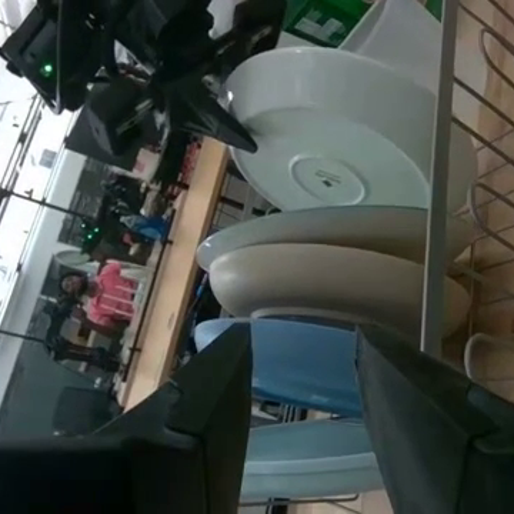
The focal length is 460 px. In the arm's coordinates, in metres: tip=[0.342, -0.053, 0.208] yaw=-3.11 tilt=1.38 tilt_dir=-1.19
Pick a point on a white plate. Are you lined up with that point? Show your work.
White plate: pixel (383, 229)
Where the gripper would land, going straight down: right of the image
Offset right in the image ≈ -0.041 m
Offset up in the image ≈ 0.138 m
Image right, in the arm's axes = (cos(yaw), sin(yaw)) = (cos(-3.11), sin(-3.11)) = (-1.000, -0.032)
Image up, in the arm's axes = (-sin(yaw), cos(yaw)) = (0.032, -1.000)
Move = offset right × image right + offset up × image up = -0.041 × (-1.000, -0.032) + 0.138 × (0.032, -1.000) = (0.045, -0.137) m
New position = tip + move = (0.342, -0.053) + (0.045, -0.137) = (0.387, -0.190) m
Length of the move = √(0.045² + (-0.137)²) = 0.144 m
Lined up (within 0.02 m)? 0.144 ≥ 0.02, so no
